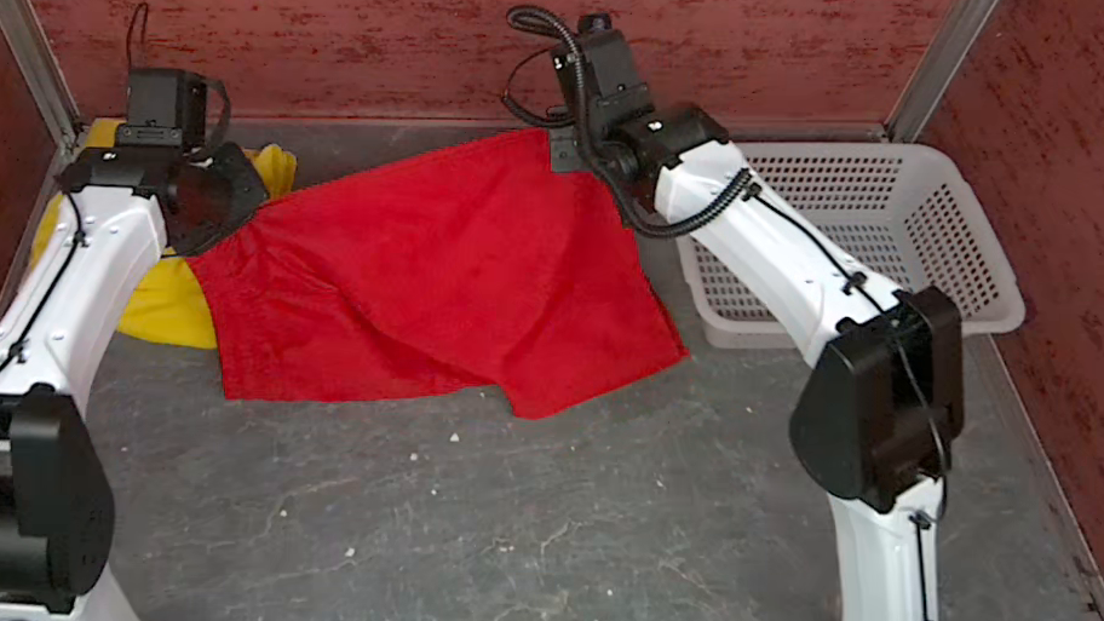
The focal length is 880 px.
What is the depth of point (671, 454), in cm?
93.6
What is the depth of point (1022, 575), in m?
0.860
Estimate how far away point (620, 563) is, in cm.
86.3
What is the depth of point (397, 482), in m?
0.906
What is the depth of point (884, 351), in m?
0.523
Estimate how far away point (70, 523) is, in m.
0.466
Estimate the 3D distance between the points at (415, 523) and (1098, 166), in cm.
80.1
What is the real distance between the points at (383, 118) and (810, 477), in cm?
82.1
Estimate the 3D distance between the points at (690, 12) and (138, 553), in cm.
89.0
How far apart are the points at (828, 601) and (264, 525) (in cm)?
55.2
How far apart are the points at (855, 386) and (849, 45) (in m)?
0.792
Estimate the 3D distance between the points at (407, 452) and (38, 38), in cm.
72.4
